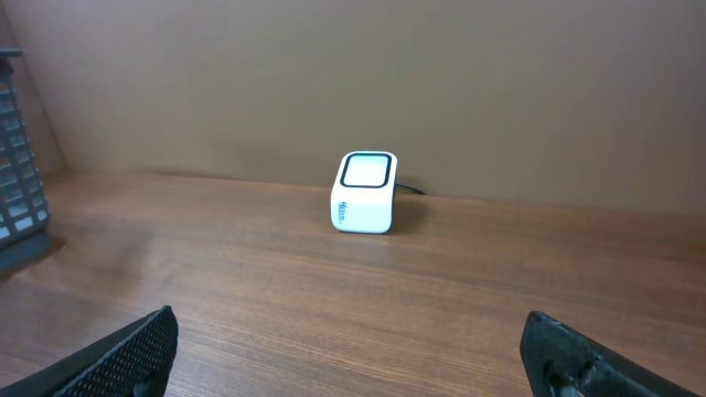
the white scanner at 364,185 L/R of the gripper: right
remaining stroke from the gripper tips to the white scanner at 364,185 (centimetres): 41.3
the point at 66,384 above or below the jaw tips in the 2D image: below
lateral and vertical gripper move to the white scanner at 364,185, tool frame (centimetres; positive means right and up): (1.9, -13.1)
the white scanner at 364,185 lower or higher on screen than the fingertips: higher
